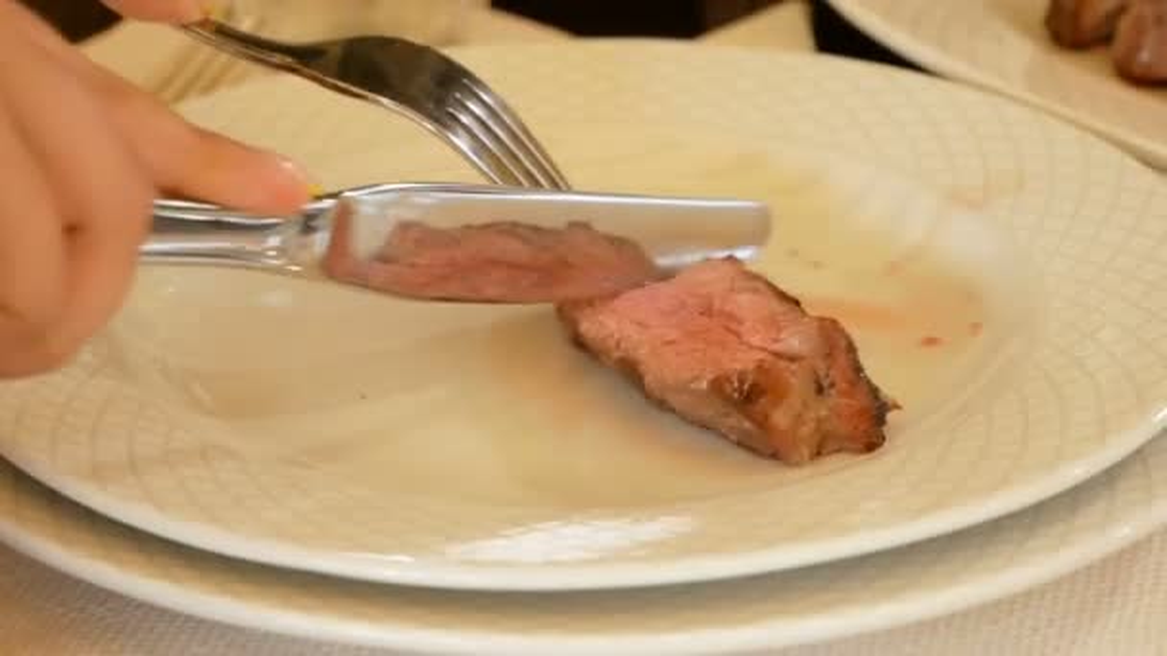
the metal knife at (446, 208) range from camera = 564mm
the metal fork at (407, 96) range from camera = 643mm
